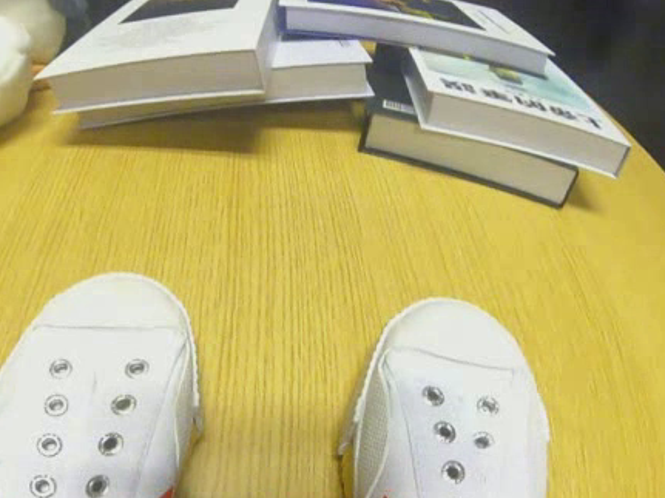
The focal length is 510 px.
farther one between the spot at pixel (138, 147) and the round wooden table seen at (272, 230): The spot at pixel (138, 147)
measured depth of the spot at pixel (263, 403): 21.7 centimetres
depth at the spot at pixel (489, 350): 20.5 centimetres
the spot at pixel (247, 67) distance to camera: 30.8 centimetres
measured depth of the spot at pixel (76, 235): 28.2 centimetres
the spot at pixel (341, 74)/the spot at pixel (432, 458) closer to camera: The spot at pixel (432, 458)
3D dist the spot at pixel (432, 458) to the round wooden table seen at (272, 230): 18.1 centimetres
